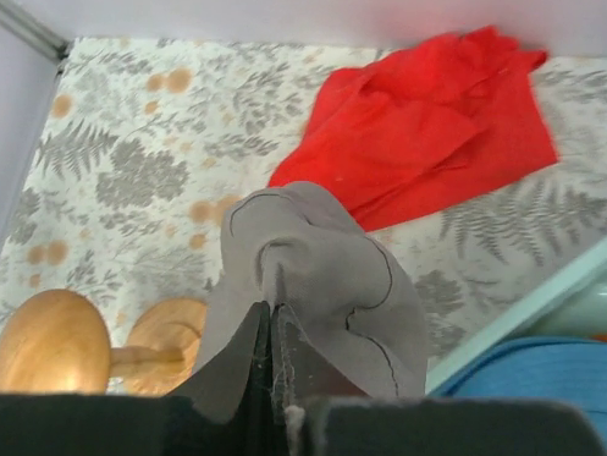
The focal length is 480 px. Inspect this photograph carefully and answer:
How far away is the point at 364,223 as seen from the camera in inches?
20.94

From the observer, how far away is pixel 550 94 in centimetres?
51.7

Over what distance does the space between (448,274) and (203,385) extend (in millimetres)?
457

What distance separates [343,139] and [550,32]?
22.7cm

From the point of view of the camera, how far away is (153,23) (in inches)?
26.16

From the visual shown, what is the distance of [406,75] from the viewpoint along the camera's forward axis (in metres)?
0.53

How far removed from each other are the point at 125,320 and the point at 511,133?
0.51m

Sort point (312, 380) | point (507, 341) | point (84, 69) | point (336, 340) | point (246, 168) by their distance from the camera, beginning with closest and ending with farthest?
point (312, 380) < point (336, 340) < point (507, 341) < point (246, 168) < point (84, 69)

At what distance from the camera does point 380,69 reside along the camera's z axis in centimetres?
54.0

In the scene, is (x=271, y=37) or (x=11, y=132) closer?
(x=271, y=37)

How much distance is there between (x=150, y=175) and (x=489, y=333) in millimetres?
483

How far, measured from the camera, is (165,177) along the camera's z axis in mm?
644

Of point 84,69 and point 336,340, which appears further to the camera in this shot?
point 84,69

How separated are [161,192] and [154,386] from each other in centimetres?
25.3

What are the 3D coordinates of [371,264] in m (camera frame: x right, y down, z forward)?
(0.026, 0.014, 0.187)

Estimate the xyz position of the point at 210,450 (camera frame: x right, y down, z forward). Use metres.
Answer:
(-0.008, 0.020, 0.041)

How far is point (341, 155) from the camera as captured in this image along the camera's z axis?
1.739 ft

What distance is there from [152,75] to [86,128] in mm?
132

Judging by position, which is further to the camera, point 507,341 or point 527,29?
point 527,29

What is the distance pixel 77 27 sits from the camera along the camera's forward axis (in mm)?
735

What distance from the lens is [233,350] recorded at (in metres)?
0.10

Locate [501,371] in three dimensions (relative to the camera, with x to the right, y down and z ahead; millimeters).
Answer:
(150, 109, 368)

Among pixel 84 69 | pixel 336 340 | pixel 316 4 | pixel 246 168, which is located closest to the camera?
pixel 336 340
